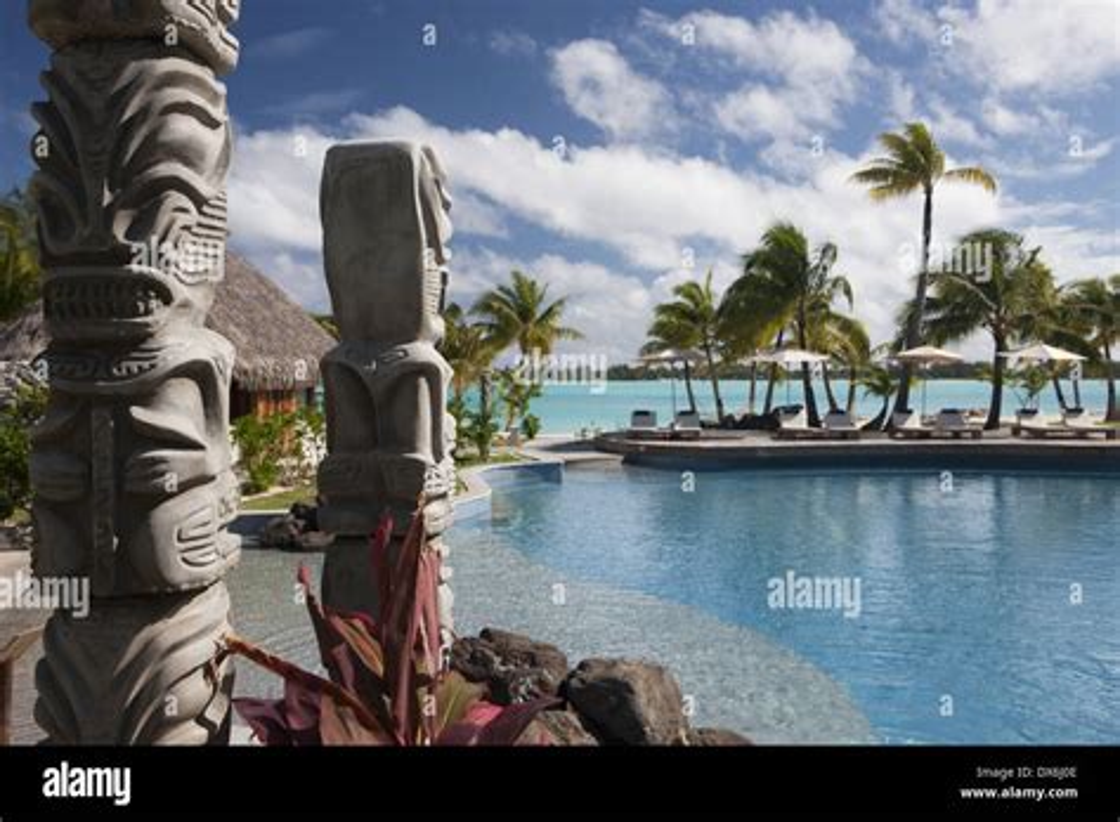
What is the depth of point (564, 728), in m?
4.094
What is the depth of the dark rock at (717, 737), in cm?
430.5
